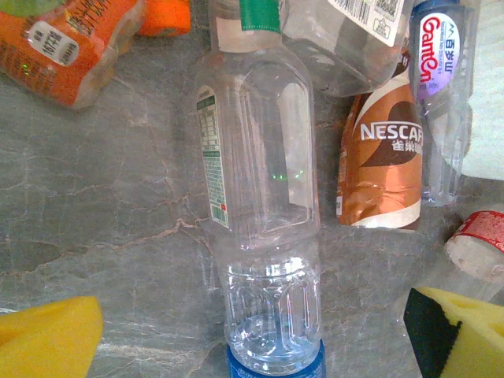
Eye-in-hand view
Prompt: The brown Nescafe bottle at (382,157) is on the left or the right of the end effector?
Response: With the gripper as reference, the brown Nescafe bottle at (382,157) sits to the right.

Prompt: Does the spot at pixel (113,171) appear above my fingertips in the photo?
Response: Yes.

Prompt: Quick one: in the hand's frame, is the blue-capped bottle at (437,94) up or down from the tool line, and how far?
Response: The TCP, moving up or down in the tool frame to center on the blue-capped bottle at (437,94), needs to go 3.5 centimeters up.

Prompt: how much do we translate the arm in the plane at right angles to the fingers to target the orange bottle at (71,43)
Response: Relative to where the gripper currently aims, the orange bottle at (71,43) lies 6.5 centimeters left and 7.1 centimeters up.

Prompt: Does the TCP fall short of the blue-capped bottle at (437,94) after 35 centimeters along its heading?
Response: No

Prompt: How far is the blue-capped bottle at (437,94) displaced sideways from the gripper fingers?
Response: In the left-right direction, the blue-capped bottle at (437,94) is displaced from the claw by 14.2 centimeters right.

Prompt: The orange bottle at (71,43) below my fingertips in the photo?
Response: No.

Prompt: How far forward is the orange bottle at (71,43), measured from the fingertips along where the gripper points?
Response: The axial distance from the jaws to the orange bottle at (71,43) is 5.1 centimeters.

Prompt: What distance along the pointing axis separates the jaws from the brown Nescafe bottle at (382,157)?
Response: The approach depth from the fingertips to the brown Nescafe bottle at (382,157) is about 13.2 centimeters.

